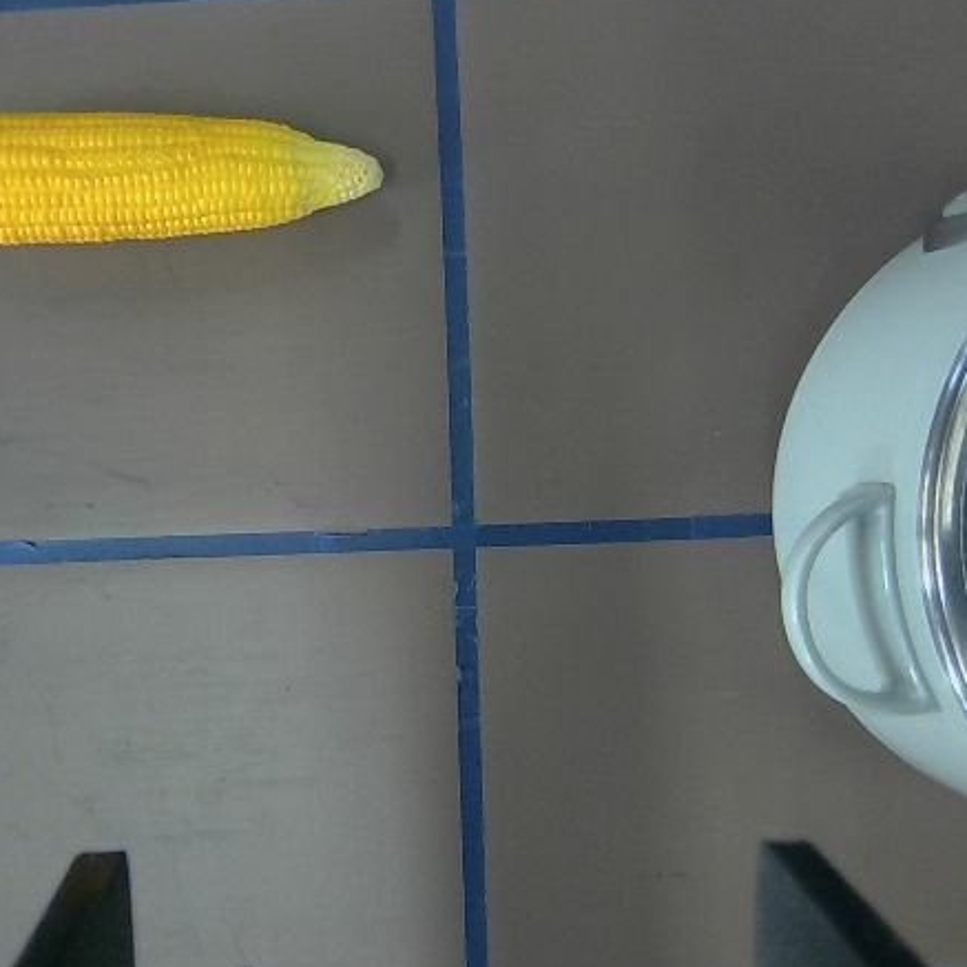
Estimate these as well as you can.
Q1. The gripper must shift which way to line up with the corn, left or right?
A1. left

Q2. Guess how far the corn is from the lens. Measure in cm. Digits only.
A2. 39.8

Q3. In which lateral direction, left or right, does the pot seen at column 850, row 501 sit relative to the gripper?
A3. right

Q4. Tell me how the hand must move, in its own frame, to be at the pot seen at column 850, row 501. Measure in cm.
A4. 14.6 right, then 4.0 up, then 17.2 forward

